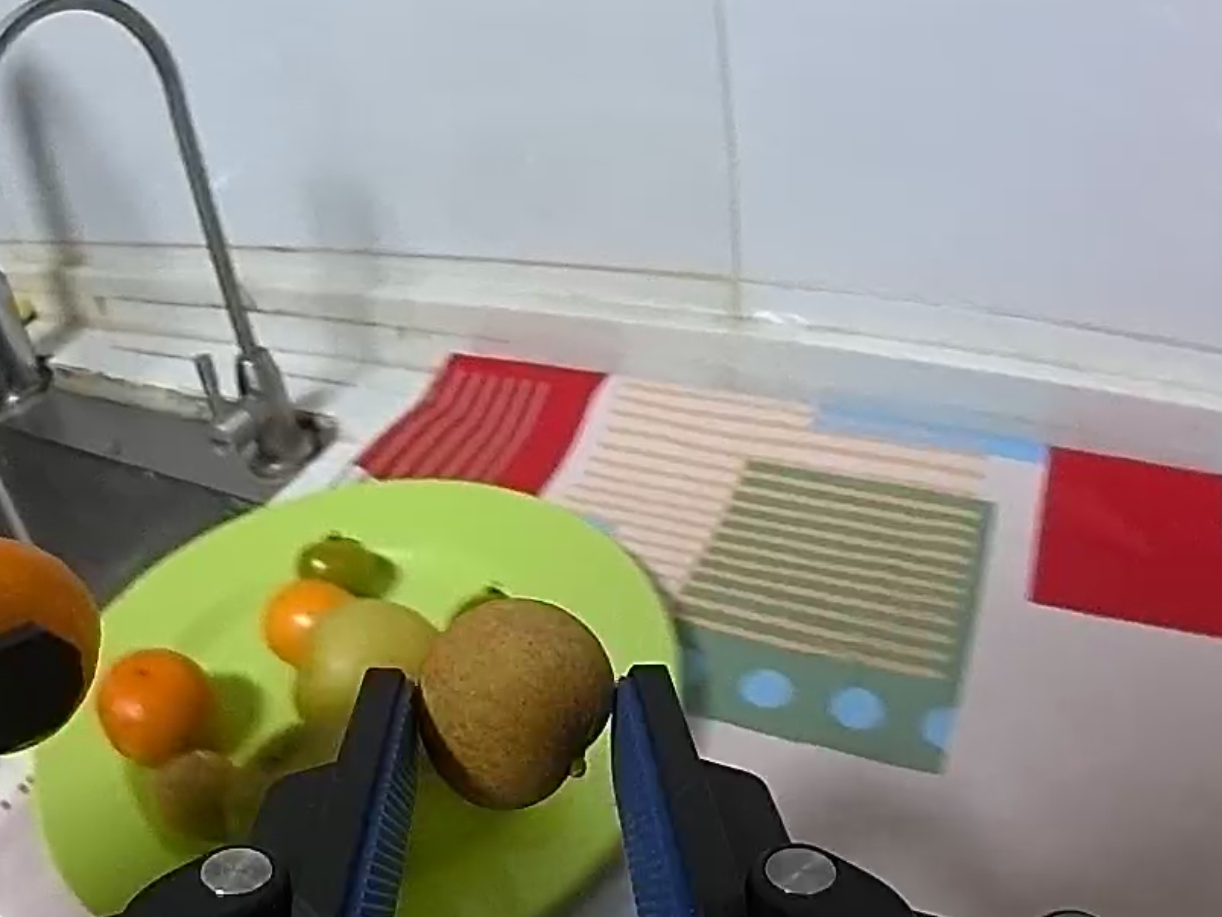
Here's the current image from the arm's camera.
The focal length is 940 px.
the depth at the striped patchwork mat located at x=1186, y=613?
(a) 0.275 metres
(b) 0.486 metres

a

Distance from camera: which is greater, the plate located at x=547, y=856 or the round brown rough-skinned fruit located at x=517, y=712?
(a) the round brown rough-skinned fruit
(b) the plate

b

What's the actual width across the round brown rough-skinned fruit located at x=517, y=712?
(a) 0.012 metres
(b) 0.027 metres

b

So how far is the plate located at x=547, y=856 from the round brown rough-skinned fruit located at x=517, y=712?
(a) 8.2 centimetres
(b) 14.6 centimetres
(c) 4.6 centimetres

b

